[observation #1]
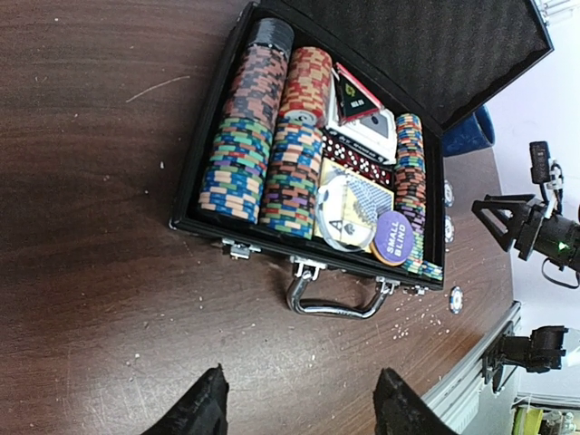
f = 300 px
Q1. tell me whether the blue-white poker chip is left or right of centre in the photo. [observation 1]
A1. right

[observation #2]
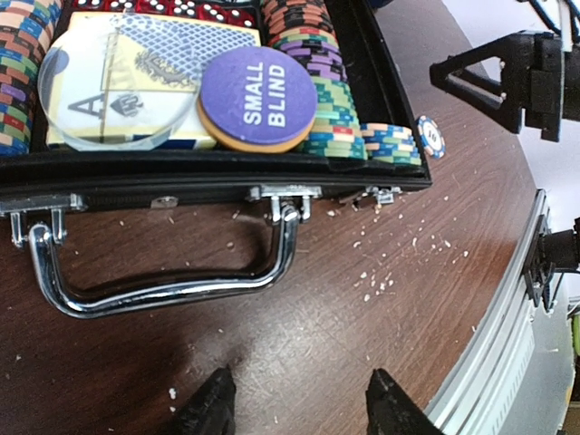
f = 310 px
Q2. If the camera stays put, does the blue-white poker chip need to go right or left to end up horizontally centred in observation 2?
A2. left

